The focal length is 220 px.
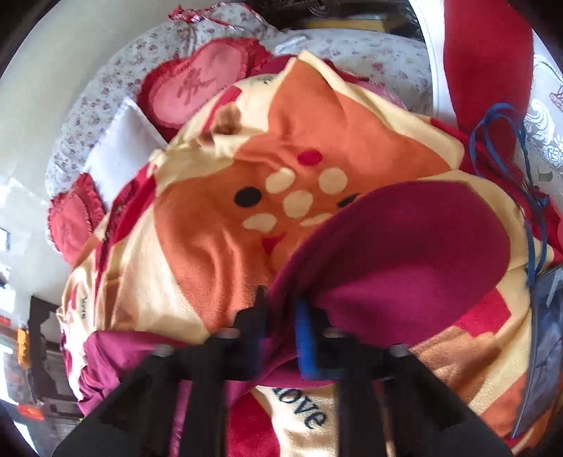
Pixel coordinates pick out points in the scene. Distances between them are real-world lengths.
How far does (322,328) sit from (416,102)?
407mm

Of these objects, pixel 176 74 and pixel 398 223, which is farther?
pixel 176 74

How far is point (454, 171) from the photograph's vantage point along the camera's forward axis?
0.473ft

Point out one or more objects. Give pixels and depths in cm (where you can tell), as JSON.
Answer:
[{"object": "blue cord", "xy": [528, 196]}, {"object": "blanket", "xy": [218, 246], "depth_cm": 19.3}, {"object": "maroon sweatshirt", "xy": [397, 253], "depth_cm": 11.3}, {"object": "red cloth", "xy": [489, 59]}]

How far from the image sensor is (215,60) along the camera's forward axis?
45.4 centimetres

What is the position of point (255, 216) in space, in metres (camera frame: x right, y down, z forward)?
(-0.029, -0.021, 0.234)

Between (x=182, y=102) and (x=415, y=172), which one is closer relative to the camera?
(x=415, y=172)

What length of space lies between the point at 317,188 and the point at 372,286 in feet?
0.514

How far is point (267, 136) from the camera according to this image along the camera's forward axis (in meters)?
0.260

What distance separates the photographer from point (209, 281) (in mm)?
187

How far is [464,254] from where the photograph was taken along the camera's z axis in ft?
0.342

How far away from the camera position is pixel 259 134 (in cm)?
26.4

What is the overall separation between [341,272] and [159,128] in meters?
0.723

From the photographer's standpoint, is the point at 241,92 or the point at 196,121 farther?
the point at 196,121

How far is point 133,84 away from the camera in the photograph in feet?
1.541

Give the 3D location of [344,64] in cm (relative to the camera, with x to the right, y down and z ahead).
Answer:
(12.7, -35.1, 32.6)

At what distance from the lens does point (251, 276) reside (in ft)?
0.562

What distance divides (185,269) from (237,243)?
0.062 metres
